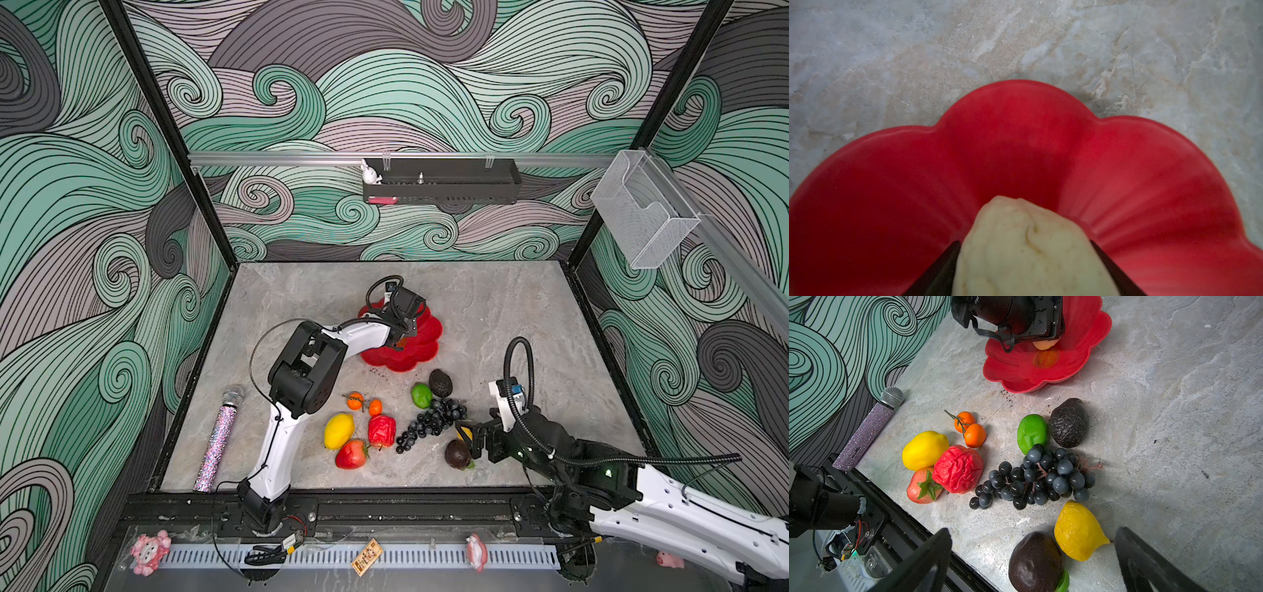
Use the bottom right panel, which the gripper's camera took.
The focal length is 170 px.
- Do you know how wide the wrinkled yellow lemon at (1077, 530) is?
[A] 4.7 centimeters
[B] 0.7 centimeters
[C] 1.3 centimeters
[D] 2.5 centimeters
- A
